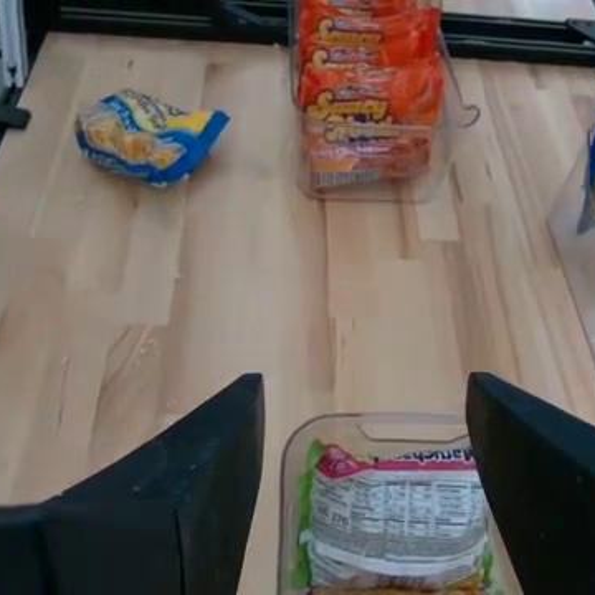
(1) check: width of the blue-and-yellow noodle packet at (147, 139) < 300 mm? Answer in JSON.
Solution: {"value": true}
